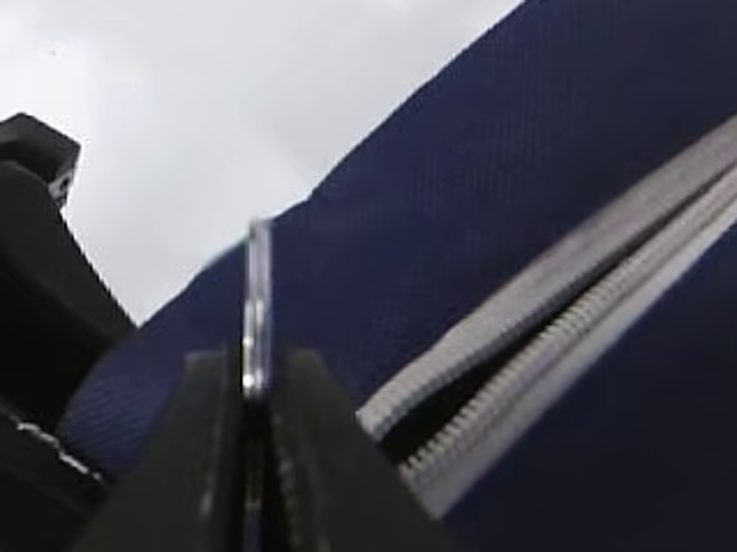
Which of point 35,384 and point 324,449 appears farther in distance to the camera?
point 35,384

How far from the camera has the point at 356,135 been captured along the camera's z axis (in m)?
0.532

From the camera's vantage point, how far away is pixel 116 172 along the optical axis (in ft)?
1.823

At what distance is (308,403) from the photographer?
4.06 inches

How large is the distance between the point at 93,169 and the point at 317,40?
132 mm

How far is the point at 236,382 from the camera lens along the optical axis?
0.107 meters

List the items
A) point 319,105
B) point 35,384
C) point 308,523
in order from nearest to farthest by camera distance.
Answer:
point 308,523, point 35,384, point 319,105

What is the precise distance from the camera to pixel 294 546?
8.4 centimetres

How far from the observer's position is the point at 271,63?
22.45 inches

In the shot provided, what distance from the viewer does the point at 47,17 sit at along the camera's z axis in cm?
63.4

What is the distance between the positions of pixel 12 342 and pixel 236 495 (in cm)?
15.4

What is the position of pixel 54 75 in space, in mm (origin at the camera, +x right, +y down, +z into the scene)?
(-173, -110, 605)

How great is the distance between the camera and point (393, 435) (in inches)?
6.85

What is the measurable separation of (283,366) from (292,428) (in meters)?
0.014

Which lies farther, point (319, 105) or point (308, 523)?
point (319, 105)

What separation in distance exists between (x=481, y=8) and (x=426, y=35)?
0.030 metres

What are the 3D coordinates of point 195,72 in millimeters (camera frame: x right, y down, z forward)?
(-90, -106, 581)

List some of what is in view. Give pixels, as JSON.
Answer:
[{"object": "zipper tracks", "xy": [511, 389]}]
